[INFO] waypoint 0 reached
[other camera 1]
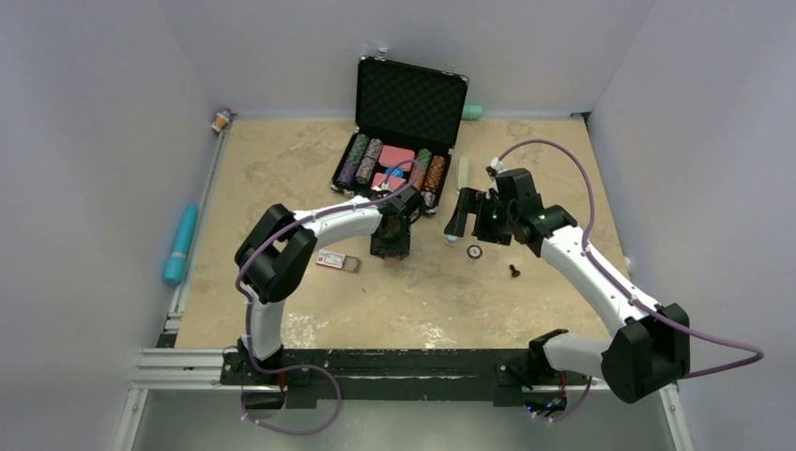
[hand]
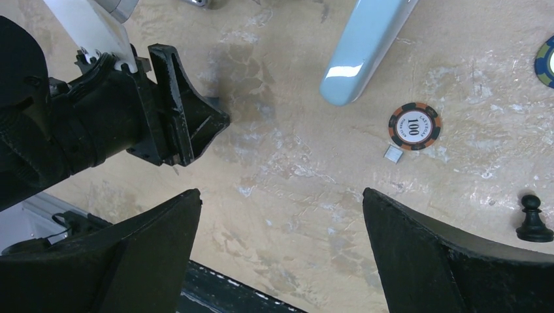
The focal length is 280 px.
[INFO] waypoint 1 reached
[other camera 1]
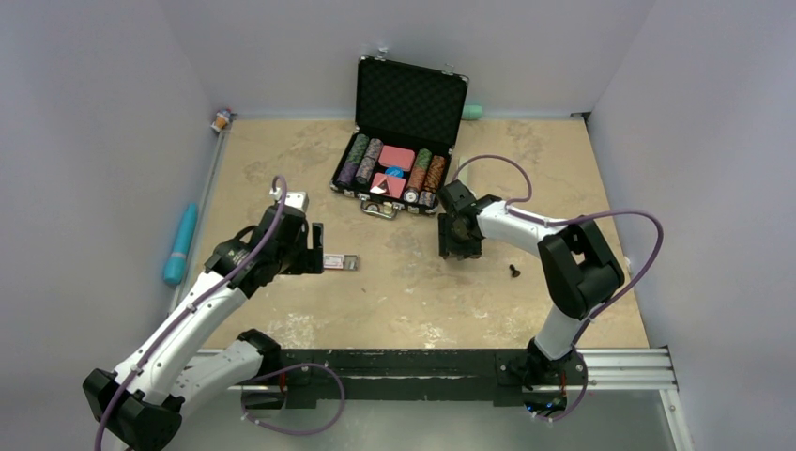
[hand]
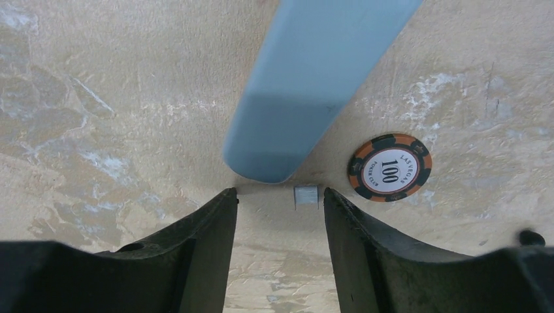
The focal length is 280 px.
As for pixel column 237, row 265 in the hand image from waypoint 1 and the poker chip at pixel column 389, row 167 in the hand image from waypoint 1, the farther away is pixel column 237, row 265 in the hand image from waypoint 1.
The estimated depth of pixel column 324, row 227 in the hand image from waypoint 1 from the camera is 0.168 meters.
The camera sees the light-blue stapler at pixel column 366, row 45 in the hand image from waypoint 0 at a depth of 0.193 meters.
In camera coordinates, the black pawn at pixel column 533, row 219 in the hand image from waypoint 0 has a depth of 0.205 meters.
